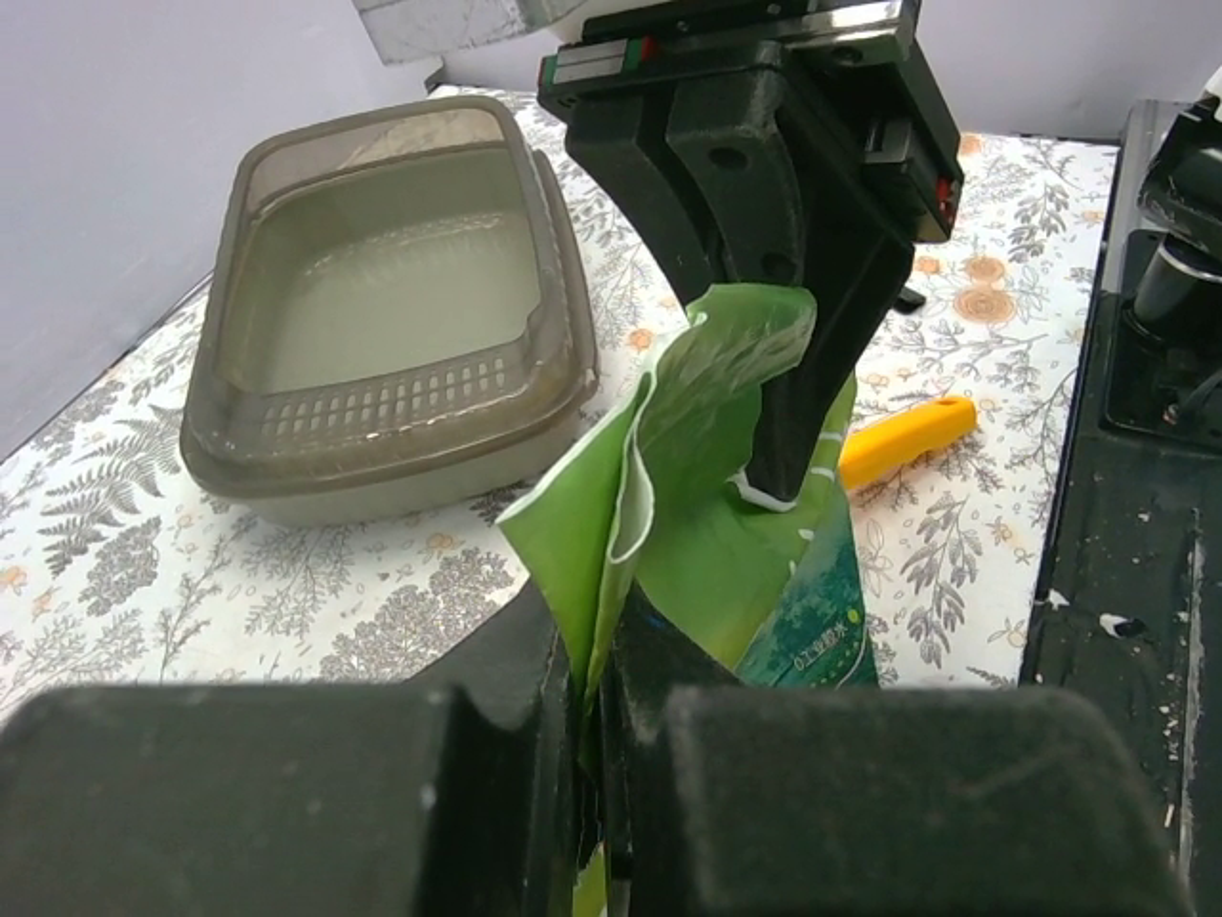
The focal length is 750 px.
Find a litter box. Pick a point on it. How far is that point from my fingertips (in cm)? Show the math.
Where the fingertips would meet: at (589, 556), depth ≈ 14.9 cm
Litter box: at (375, 344), depth ≈ 59.1 cm
Forward = object depth − fingertip depth = 59.1 − 14.9 = 44.2 cm
Right of the fingertips ≈ -17.3 cm
Down from the fingertips ≈ -11.3 cm
Straight-line distance = √(forward² + right² + down²) = √(44.2² + (-17.3)² + (-11.3)²) = 48.8 cm
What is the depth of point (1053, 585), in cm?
38.8
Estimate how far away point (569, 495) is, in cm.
9.3
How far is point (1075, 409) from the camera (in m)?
0.456
